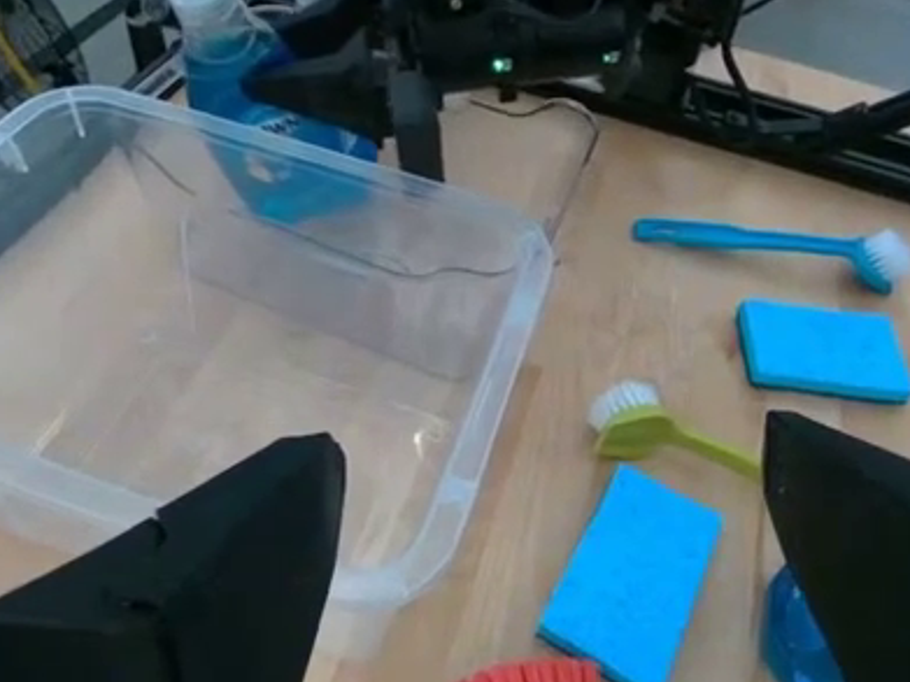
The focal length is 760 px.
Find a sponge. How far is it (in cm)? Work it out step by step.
Position in the image: (617, 613)
Opposite edges: (576, 552), (693, 610)
Size in the image = √((693 − 576)² + (610 − 552)²) = 131 px
Actual size ≈ 6.2 cm
Depth = focal length × actual size ÷ size in the image = 760 × 6.2 ÷ 131 = 36.0 cm
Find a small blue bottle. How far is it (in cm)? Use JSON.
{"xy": [792, 643], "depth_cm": 35.4}
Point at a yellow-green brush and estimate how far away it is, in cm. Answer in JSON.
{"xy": [634, 422], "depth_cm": 41.2}
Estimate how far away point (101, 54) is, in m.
2.097
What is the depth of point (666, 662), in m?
0.347
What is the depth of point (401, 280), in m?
0.397
